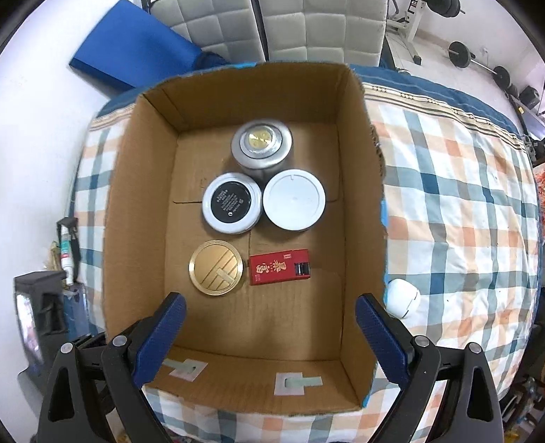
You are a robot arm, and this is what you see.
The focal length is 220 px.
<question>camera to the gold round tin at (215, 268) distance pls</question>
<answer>~9.0 in.</answer>
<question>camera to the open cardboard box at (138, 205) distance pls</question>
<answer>~8.5 in.</answer>
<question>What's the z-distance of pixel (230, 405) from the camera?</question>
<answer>~5.3 in.</answer>
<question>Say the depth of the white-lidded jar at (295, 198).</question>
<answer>~8.9 in.</answer>
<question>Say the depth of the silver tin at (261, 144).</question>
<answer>~8.6 in.</answer>
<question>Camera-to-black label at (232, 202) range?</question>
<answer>~9.6 in.</answer>
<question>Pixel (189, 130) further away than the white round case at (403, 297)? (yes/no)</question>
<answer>Yes.</answer>
